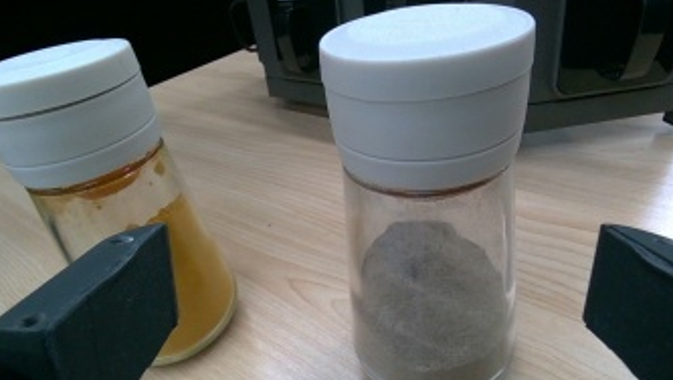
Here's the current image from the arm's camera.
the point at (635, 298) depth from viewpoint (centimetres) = 7.8
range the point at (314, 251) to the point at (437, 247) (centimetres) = 14.1
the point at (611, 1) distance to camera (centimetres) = 28.0
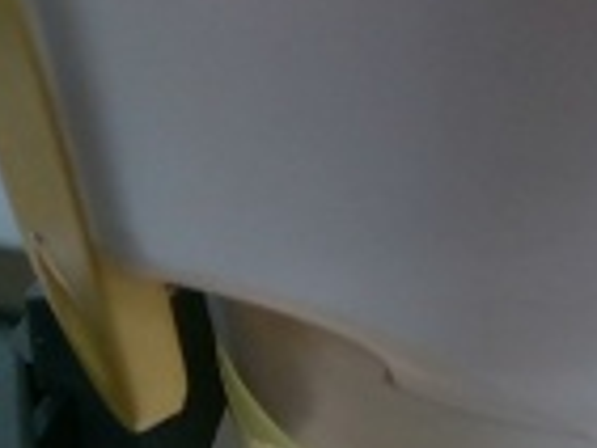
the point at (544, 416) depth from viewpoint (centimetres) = 6.1
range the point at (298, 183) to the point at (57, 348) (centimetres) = 3.1
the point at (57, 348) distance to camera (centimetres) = 7.7
